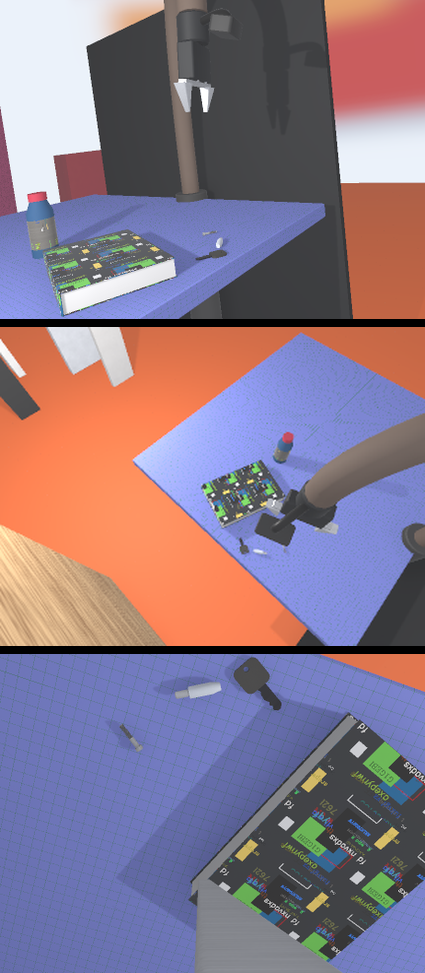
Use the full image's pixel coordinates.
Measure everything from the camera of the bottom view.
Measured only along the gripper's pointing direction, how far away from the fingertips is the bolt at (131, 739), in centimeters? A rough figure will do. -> 21 cm
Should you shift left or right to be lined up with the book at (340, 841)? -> Right
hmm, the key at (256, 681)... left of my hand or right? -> Right
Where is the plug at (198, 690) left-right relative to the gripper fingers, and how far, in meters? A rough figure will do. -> 0.03 m right
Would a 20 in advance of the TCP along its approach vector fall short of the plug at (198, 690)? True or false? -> False
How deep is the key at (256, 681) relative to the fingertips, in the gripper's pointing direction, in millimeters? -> 208 mm
